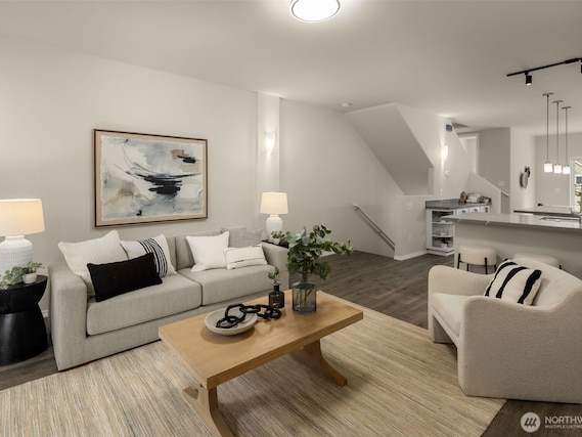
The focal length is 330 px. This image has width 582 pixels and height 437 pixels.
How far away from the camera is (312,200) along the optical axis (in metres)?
5.77

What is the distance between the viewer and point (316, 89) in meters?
4.62

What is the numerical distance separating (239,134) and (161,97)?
45.1 inches

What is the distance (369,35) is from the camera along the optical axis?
294cm

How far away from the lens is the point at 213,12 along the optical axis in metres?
2.56

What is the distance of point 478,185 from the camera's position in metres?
7.36

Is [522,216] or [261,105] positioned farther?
[261,105]

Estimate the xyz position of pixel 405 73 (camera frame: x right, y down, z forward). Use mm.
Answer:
(1374, -1743, 3953)

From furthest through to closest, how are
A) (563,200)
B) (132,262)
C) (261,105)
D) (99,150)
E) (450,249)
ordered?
(563,200)
(450,249)
(261,105)
(99,150)
(132,262)

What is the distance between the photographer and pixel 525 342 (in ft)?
6.48

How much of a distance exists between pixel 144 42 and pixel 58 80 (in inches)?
38.7

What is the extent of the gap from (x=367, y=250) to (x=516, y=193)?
4540 mm

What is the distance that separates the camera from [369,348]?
2.67m

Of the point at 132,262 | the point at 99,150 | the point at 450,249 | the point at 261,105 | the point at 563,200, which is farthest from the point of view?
the point at 563,200

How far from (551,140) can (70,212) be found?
11243 mm

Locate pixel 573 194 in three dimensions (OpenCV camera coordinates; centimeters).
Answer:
(757, -63, 888)

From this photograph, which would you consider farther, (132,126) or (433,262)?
(433,262)

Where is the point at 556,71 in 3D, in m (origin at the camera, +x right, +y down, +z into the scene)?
(3.15, -1.75, 3.92)

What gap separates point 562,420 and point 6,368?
3.66 m

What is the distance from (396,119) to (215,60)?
3.31m

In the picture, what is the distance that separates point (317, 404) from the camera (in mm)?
2010

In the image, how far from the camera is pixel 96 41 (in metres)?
3.08

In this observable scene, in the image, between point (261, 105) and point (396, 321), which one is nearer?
point (396, 321)
